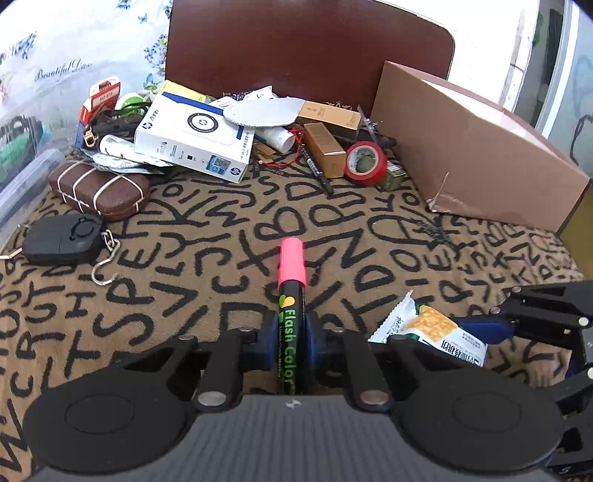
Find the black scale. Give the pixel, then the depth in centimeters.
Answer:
(63, 239), 16.6 centimeters

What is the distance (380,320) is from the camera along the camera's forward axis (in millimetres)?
174

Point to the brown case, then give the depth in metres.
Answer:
[100,191], 0.195 metres

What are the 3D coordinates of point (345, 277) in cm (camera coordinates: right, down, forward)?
(3.9, 1.9, 19.8)

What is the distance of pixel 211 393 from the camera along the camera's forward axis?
60mm

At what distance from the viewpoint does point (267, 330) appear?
0.11 metres

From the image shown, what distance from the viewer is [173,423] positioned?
0.05 meters

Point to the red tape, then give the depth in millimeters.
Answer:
(365, 163), 288 millimeters

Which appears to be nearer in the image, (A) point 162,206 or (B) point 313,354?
(B) point 313,354

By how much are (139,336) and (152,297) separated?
0.097ft

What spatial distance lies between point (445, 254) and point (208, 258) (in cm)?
20.9

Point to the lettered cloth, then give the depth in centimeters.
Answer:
(222,241), 21.0 centimeters

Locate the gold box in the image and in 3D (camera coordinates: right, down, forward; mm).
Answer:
(324, 148), at (34, -107, 273)

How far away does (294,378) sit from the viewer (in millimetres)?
120

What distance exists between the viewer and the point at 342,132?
317mm

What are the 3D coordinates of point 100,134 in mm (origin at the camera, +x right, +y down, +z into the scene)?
(-220, -134, 238)

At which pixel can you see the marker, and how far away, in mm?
(292,297), 153 mm

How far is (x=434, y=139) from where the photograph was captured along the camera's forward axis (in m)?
0.25

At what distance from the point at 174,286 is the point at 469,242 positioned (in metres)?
0.28

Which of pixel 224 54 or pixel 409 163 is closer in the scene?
pixel 409 163

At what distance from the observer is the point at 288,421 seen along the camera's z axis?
0.05 metres

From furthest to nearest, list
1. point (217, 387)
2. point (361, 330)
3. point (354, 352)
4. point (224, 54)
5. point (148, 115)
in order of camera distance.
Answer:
point (224, 54) > point (148, 115) > point (361, 330) > point (354, 352) > point (217, 387)

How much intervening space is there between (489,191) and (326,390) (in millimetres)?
270
